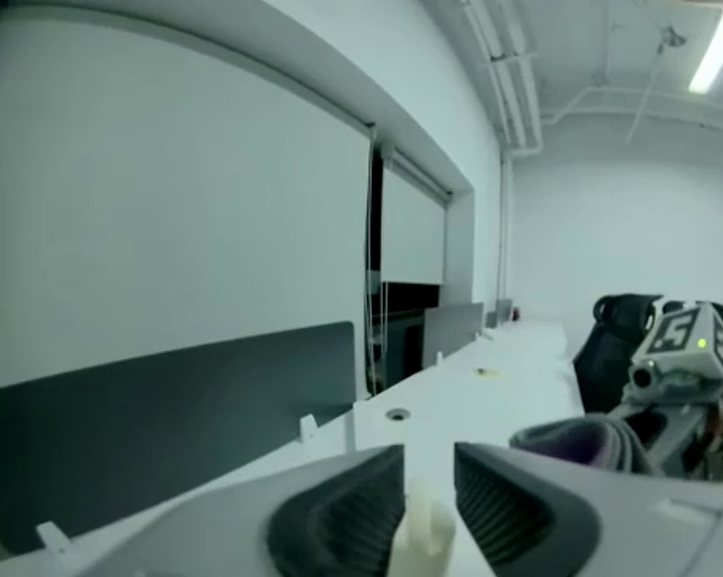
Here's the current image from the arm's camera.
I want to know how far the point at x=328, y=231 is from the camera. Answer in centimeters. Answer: 77.3cm
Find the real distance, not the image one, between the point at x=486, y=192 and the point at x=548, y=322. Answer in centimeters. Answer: 150.7cm
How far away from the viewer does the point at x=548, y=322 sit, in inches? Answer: 77.0in
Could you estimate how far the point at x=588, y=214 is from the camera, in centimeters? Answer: 175.7cm
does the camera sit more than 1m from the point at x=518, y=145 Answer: yes
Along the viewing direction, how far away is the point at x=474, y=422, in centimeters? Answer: 47.9cm
